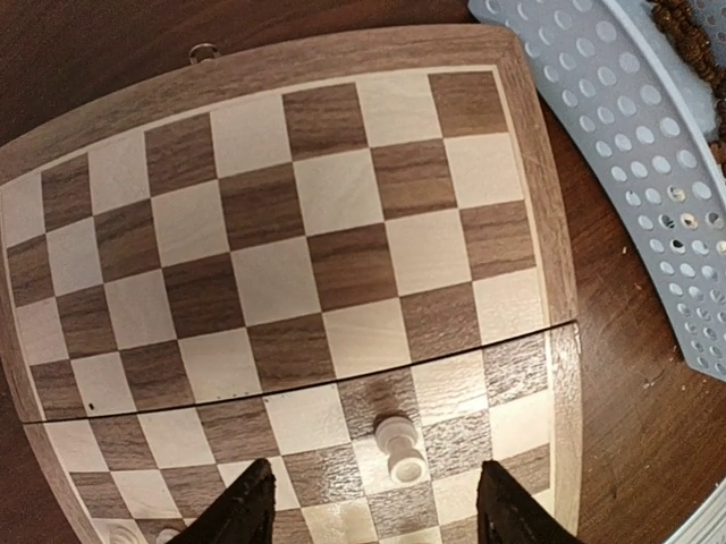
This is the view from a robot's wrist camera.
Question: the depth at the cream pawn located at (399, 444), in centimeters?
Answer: 14.3 centimeters.

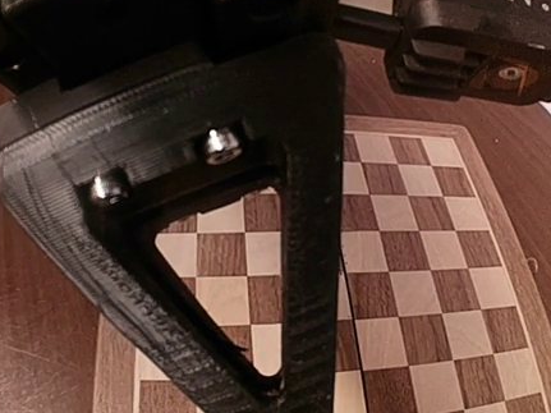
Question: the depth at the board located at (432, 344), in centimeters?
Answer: 23.3 centimeters.

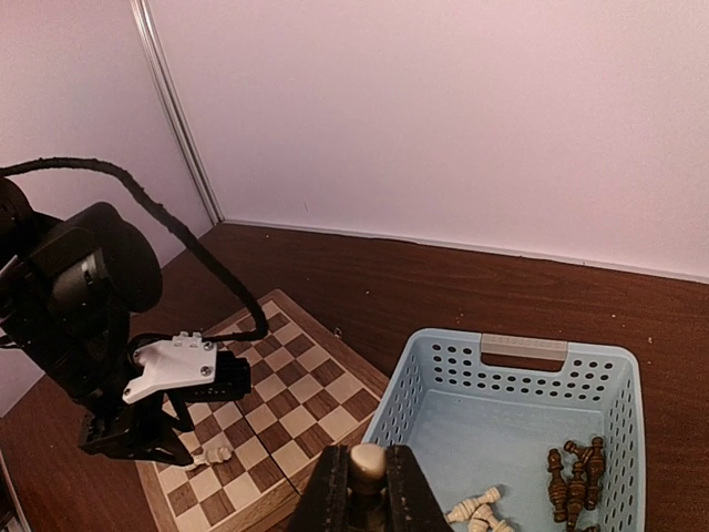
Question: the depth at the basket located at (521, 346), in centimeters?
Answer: 30.0 centimeters.

